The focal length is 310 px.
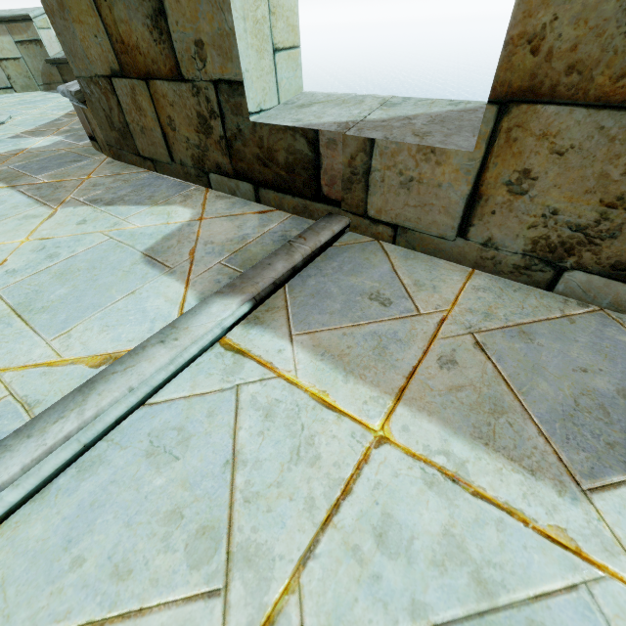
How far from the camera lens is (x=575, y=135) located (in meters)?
1.16

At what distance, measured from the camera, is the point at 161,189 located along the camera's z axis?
109 inches

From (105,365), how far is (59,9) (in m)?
3.17

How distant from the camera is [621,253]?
1282mm

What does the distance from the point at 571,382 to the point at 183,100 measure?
2869mm

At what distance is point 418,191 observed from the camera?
1.64 meters

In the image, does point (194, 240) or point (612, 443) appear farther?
point (194, 240)

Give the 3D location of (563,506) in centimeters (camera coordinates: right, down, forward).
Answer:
(71, 55, 89)

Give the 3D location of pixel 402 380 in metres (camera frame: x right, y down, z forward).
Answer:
(0.35, 0.26, 1.21)

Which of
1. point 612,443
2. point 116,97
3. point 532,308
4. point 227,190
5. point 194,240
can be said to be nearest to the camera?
point 612,443

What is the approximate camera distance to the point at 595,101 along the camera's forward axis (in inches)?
42.7

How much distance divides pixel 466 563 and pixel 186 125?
299 cm

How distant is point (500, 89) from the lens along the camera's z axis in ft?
3.98

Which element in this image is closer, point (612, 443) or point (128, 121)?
point (612, 443)

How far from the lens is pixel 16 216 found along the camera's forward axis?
2.52 meters

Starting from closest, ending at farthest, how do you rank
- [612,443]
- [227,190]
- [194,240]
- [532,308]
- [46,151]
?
1. [612,443]
2. [532,308]
3. [194,240]
4. [227,190]
5. [46,151]

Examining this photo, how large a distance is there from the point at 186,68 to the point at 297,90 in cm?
76

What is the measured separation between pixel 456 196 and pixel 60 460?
6.27 feet

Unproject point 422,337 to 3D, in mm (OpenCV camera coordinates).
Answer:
(476, 109, 1365)

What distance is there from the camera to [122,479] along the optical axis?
1.00 m

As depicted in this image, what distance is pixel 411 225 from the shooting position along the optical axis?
1773 mm

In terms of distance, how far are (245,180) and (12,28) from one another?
32.6 feet

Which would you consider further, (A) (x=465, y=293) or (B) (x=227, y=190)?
(B) (x=227, y=190)
